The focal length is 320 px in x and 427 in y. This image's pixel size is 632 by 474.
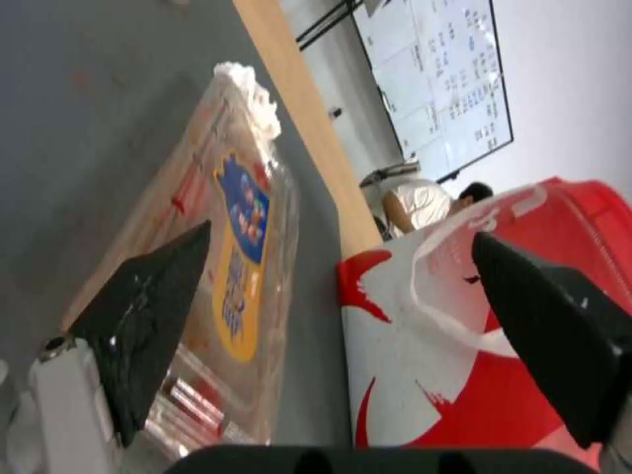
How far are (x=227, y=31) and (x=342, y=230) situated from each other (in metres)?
0.293

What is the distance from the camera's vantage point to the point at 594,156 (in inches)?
115.99

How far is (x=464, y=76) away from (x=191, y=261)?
3.024m

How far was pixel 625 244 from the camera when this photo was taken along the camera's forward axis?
22.3 cm

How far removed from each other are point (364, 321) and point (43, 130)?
1.014 ft

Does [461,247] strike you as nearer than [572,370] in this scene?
No

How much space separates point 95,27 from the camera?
184mm

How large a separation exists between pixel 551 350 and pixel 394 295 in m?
0.272

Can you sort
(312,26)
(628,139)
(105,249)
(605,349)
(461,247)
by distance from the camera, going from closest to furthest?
(605,349)
(105,249)
(461,247)
(312,26)
(628,139)

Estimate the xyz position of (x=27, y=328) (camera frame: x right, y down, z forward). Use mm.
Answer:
(-106, 25, 117)

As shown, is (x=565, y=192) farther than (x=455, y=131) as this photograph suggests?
No

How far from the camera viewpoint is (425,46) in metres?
2.551

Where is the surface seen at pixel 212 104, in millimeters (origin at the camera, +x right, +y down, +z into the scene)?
(-79, -78, 247)

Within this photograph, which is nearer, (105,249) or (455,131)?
(105,249)

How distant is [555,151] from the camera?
293.6 centimetres

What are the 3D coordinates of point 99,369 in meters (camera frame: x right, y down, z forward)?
(-0.047, 0.021, 0.069)

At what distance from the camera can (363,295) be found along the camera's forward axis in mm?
391

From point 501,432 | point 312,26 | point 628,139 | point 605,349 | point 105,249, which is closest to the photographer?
point 605,349

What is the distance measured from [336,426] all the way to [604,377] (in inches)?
10.72

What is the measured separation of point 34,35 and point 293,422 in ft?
0.777

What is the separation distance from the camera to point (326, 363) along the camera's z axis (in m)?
0.333

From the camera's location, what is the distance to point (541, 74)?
2.591 meters

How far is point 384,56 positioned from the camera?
276.5 cm
